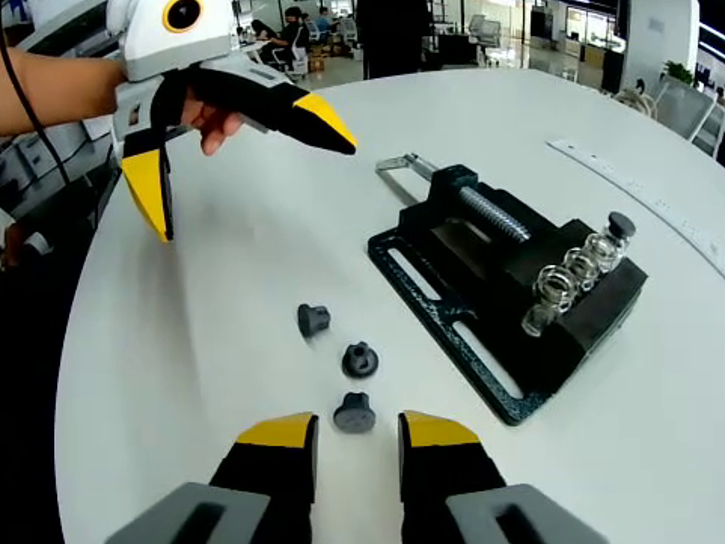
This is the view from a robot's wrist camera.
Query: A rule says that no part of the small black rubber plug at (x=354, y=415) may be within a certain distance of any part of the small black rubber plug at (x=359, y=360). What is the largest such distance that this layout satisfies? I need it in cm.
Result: ~1.4 cm
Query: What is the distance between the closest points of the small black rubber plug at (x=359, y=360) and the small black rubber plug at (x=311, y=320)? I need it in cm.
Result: ~2.2 cm
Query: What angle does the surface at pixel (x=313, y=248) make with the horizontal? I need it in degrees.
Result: ~0°
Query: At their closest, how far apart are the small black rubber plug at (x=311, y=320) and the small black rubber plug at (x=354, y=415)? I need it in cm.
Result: ~4.4 cm
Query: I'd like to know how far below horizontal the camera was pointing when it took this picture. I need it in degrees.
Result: ~46°
